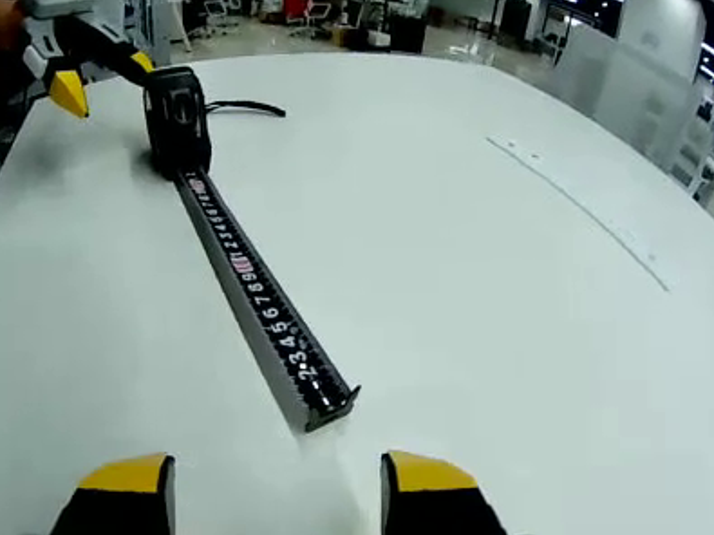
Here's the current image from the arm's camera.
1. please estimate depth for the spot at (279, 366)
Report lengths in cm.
Its depth is about 17 centimeters.
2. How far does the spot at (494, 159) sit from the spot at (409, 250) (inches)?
Just about 9 inches.
